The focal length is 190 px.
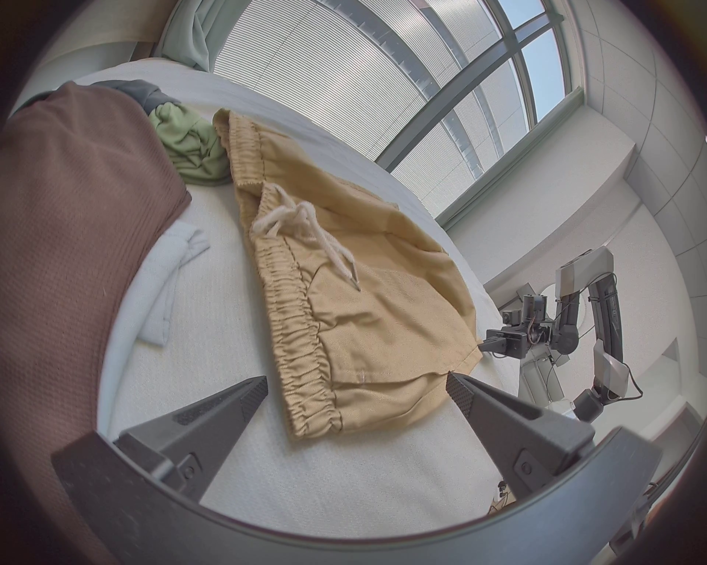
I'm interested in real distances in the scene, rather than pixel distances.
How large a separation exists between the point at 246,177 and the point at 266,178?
18 mm

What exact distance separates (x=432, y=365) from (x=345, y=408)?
0.11 metres

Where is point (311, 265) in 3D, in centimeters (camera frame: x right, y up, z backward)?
(-3.2, 1.4, -14.6)

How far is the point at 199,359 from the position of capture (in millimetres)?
78

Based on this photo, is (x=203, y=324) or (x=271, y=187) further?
(x=271, y=187)

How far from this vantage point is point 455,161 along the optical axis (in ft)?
4.66

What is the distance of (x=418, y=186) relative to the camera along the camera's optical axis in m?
1.58

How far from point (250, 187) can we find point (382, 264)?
0.595 feet

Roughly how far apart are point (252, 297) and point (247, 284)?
0.01 metres

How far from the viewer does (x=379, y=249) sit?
10.89 inches

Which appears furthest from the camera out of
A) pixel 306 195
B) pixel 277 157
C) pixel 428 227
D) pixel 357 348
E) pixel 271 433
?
pixel 428 227

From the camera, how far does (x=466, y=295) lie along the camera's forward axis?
0.32 metres

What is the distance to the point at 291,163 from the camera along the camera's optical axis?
15.6 cm

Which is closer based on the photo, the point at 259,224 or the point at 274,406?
the point at 274,406

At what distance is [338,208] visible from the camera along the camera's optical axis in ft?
0.67

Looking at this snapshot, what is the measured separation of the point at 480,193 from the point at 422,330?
2165mm

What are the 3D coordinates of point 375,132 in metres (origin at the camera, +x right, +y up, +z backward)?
(0.158, 1.063, -1.127)

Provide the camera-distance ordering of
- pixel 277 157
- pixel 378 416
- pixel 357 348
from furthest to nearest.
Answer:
pixel 277 157 → pixel 357 348 → pixel 378 416

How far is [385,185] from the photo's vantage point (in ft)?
2.43

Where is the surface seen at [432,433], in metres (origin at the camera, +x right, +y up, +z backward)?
(0.073, -0.140, -0.140)

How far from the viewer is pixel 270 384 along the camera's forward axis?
9.6 cm

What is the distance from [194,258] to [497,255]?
2.22 metres

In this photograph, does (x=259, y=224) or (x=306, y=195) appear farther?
(x=306, y=195)
